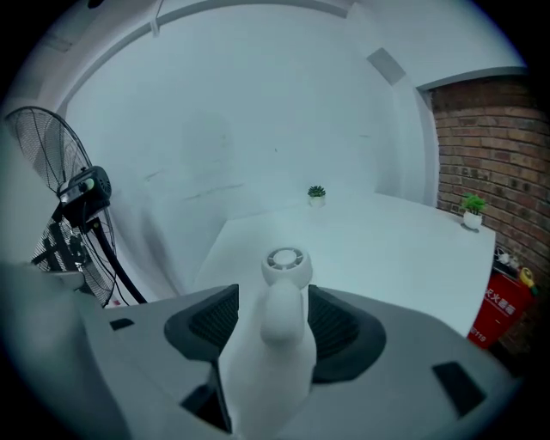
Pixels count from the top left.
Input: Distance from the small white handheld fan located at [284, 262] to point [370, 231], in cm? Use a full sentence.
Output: A straight line from point [370, 231] to the small white handheld fan located at [284, 262] would be 23.9 cm long.
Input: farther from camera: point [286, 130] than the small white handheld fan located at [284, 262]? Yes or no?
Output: yes
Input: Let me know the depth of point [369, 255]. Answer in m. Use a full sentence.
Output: The estimated depth of point [369, 255] from the camera is 0.199 m.
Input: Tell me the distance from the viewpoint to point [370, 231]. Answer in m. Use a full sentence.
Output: Point [370, 231] has a depth from the camera of 0.270 m.
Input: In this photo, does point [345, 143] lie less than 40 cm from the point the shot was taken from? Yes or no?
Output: no
